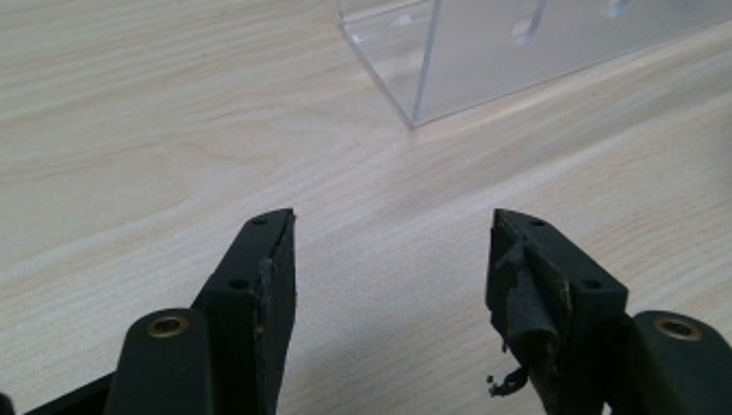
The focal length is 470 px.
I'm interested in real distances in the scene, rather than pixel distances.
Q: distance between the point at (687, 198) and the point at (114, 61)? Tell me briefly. My estimate is 8.9 inches.
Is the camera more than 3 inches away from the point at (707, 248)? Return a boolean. true
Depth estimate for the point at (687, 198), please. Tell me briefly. The camera is 6.6 inches from the point at (687, 198).
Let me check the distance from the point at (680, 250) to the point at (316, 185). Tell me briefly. Around 4.8 inches, point to point.
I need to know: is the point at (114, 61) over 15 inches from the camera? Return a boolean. false
